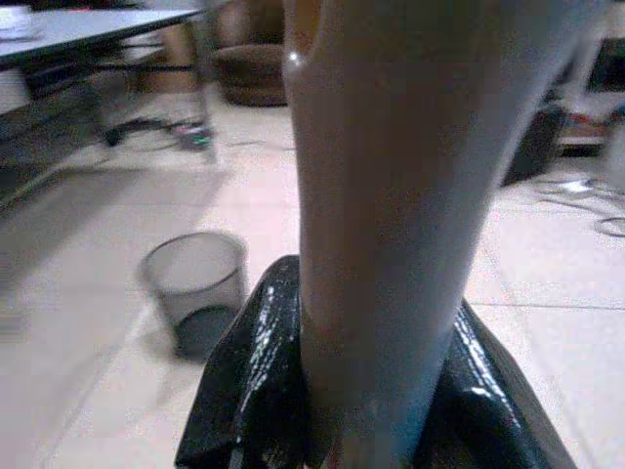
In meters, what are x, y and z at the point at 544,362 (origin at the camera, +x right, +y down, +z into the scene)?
(0.529, 0.295, 0.906)

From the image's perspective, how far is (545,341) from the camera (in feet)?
3.130

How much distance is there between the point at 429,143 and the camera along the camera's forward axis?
0.058 m

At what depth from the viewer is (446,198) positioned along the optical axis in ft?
0.205

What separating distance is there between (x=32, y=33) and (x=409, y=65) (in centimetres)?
124.0

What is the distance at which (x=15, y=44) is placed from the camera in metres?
0.886

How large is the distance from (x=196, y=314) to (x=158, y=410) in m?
0.218

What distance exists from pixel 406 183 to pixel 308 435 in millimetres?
42

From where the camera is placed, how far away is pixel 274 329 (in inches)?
2.51

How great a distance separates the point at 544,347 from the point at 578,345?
0.085 m

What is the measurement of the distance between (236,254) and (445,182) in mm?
880

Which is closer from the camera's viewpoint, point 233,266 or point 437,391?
point 437,391

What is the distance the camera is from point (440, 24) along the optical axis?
5.0cm

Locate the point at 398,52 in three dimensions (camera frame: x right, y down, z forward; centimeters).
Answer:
(1.1, -2.4, 5.3)

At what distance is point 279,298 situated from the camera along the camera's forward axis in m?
0.070

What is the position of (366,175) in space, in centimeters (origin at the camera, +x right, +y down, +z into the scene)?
(0.8, -0.9, 6.2)

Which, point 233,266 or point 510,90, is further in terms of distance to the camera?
point 233,266

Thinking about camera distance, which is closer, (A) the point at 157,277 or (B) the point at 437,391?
(B) the point at 437,391

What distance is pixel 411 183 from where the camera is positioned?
0.061m

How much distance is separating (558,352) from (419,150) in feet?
3.529

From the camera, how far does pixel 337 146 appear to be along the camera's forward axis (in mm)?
62
